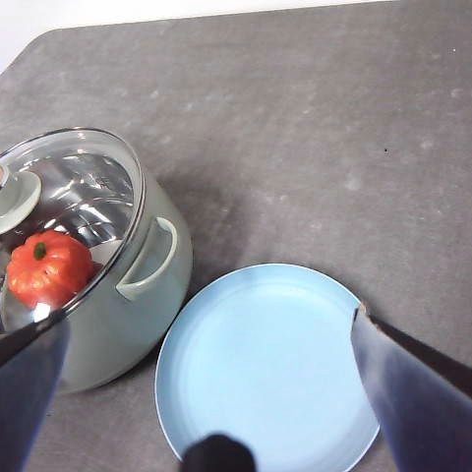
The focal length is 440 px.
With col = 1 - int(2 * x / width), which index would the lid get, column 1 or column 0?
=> Column 1.
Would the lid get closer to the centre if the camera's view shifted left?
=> Yes.
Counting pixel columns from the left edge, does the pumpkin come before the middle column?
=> Yes.
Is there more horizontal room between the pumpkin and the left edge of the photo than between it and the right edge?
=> No.
